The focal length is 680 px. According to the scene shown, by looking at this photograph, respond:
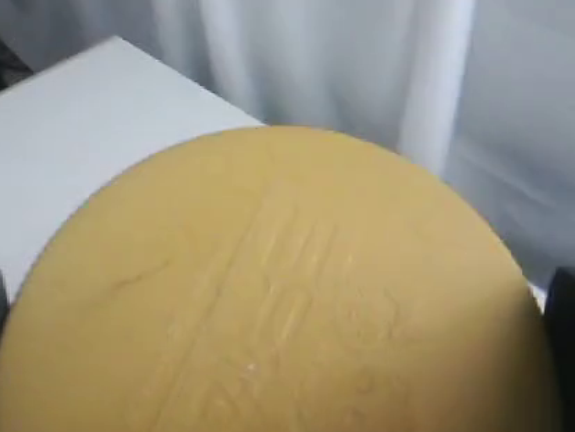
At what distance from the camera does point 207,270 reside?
119 mm

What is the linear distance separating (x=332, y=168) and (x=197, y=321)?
0.125ft

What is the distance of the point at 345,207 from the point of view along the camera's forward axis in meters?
0.126

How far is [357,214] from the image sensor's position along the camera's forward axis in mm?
126

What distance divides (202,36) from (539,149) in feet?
1.984

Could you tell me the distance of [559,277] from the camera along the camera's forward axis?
0.118m

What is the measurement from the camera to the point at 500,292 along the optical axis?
5.02 inches

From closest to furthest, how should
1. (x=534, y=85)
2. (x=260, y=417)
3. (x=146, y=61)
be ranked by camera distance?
(x=260, y=417)
(x=534, y=85)
(x=146, y=61)

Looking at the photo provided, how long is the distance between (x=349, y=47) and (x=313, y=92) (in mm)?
134

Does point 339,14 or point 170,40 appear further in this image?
point 170,40

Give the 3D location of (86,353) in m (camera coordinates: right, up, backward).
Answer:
(-0.033, -0.022, -0.114)

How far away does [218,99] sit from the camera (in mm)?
1044

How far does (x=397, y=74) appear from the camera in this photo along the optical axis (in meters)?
0.866

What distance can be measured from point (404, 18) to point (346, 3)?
0.317ft

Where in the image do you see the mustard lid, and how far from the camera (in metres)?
(274, 339), 0.116 metres

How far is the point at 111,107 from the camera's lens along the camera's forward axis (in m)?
1.037

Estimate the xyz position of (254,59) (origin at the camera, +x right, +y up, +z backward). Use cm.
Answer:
(-5.2, 25.2, -108.1)
